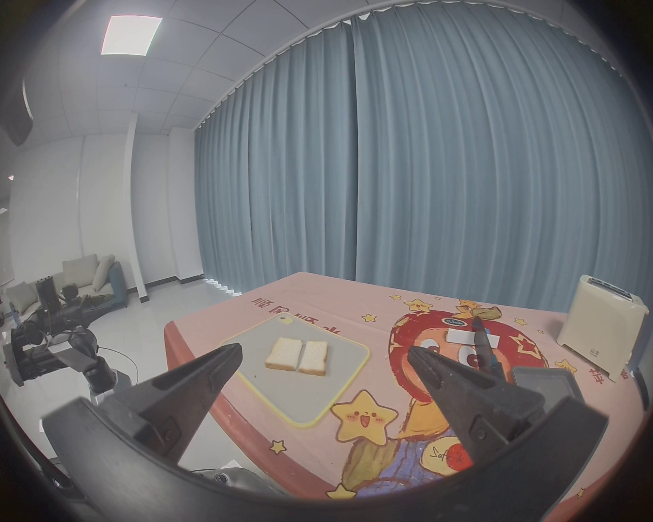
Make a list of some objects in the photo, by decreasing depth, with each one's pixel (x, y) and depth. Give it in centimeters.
blue curtain: [276, 185]; 152.2 cm
white bread slice: [284, 354]; 29.0 cm
white bread slice: [313, 362]; 27.5 cm
gray cutting board: [302, 399]; 21.3 cm

